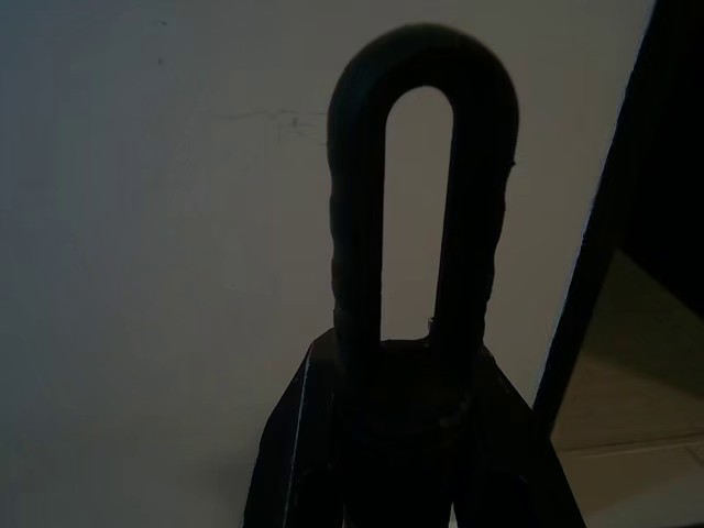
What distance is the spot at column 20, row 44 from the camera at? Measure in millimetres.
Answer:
About 250 mm.
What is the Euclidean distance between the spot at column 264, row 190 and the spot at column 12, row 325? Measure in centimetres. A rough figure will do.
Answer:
24 cm
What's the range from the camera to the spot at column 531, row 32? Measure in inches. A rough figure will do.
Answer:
Roughly 11 in from the viewpoint.
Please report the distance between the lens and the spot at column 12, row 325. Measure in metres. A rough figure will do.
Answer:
Its depth is about 0.35 m.
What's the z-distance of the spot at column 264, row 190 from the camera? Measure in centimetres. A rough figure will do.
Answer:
Maybe 31 cm.
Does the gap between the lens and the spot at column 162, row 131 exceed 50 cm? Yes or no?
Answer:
no
